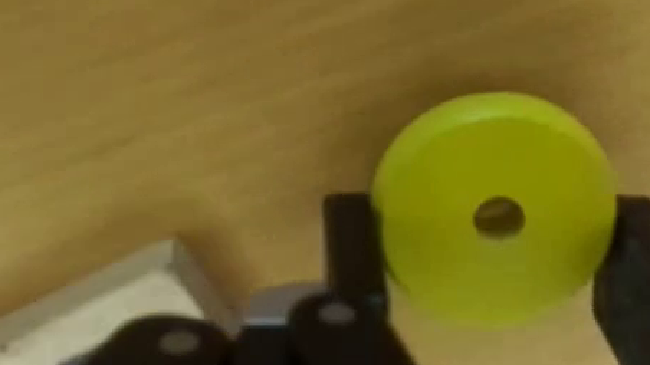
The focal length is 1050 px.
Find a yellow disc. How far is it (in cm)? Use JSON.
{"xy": [491, 180], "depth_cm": 15.3}
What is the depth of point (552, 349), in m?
0.196
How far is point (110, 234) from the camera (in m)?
0.185
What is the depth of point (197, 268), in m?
0.186
